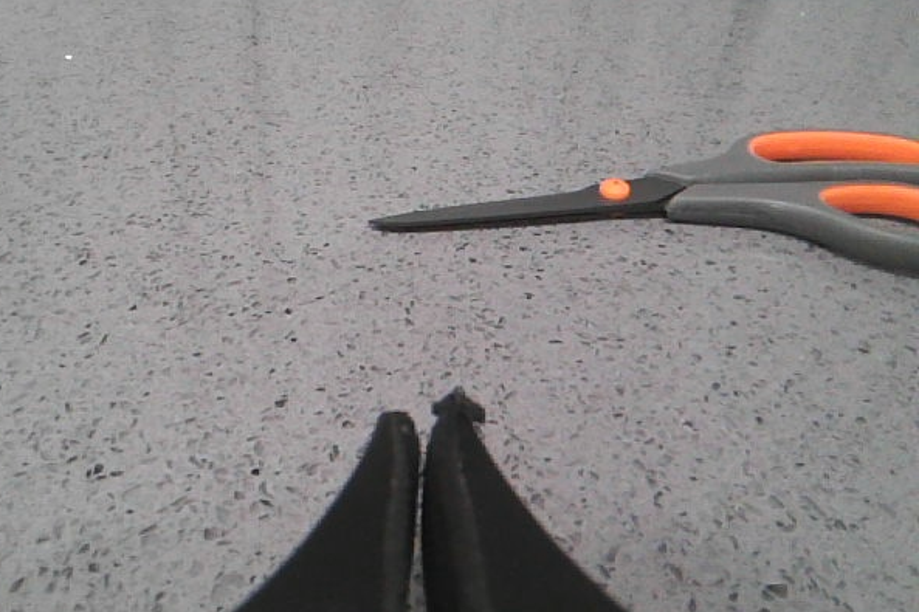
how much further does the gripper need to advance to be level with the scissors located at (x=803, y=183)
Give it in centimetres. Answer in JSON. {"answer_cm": 14.8}
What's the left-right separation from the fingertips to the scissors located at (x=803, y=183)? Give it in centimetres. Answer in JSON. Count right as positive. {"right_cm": 12.8}
